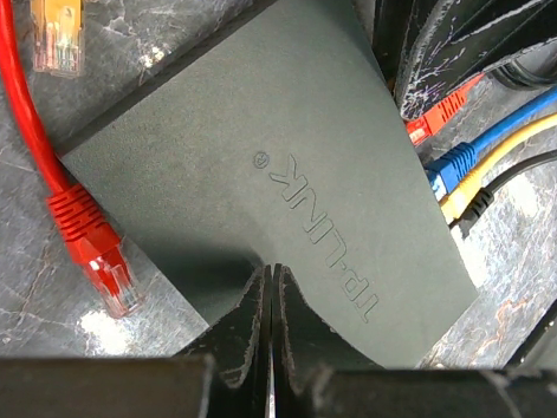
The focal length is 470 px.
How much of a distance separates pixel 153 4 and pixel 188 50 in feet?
0.055

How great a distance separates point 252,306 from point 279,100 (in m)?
0.066

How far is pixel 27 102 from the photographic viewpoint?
12.9cm

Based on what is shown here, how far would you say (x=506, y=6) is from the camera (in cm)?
13.0

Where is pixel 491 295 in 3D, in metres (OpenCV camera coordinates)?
(0.122, 0.050, 0.263)

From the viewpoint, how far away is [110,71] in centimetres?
14.1

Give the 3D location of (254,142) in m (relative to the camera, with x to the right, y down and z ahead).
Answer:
(-0.007, -0.020, 0.142)

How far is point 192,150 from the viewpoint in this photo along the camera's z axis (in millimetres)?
133

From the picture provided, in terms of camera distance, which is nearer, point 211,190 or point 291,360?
point 291,360

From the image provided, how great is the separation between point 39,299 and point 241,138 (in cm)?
8.2

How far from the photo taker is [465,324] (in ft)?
0.844

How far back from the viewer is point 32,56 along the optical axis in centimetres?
13.1

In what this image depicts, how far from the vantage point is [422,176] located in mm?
180

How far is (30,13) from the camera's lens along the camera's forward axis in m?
0.128

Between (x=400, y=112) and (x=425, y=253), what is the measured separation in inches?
2.35

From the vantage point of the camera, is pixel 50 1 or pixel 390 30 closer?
pixel 50 1

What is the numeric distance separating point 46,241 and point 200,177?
53 millimetres

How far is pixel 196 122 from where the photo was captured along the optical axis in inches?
5.19

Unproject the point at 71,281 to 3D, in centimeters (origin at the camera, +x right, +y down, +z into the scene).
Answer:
(-6.7, 2.4, 14.9)

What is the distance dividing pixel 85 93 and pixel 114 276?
0.188ft

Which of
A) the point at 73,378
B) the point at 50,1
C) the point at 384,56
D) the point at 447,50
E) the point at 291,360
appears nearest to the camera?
the point at 73,378

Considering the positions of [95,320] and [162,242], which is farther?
[95,320]

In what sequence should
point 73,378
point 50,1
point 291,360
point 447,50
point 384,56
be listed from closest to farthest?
1. point 73,378
2. point 291,360
3. point 50,1
4. point 447,50
5. point 384,56
